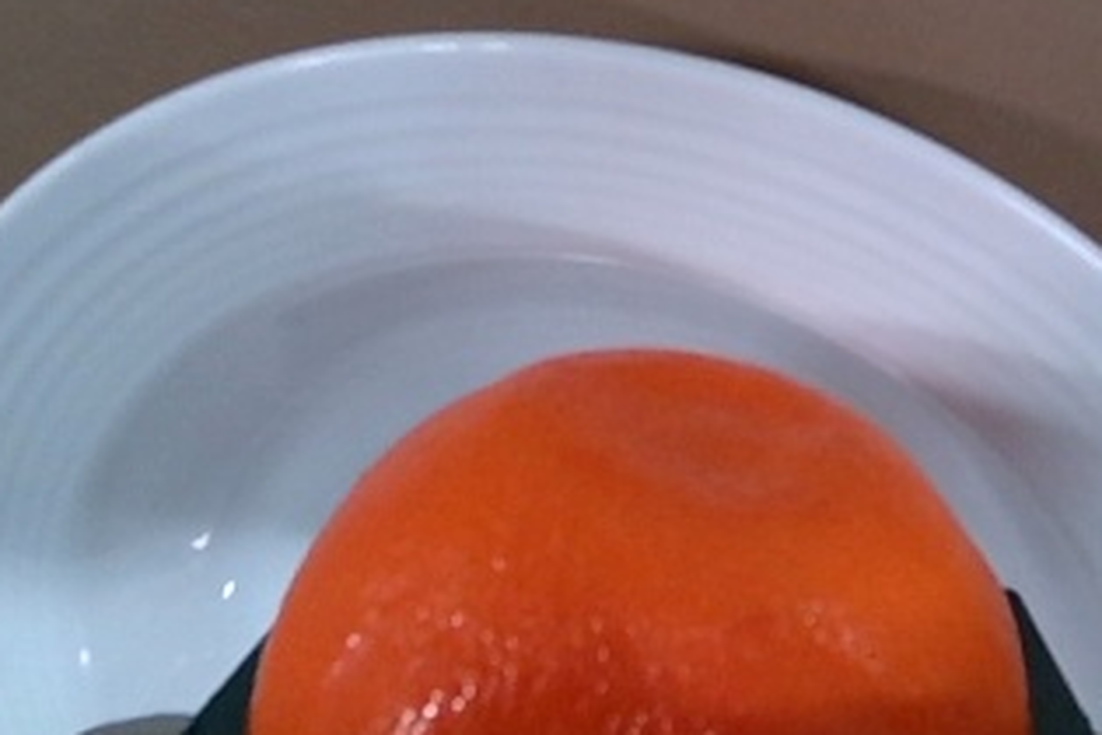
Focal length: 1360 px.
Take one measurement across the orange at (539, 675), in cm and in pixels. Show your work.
Physical span ≈ 6.8 cm
Endpoints: (257, 675), (1023, 675)
Span in pixels = 1023 - 257 = 766 px
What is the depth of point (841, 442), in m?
0.130
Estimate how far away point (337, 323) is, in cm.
19.1
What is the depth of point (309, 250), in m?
0.182
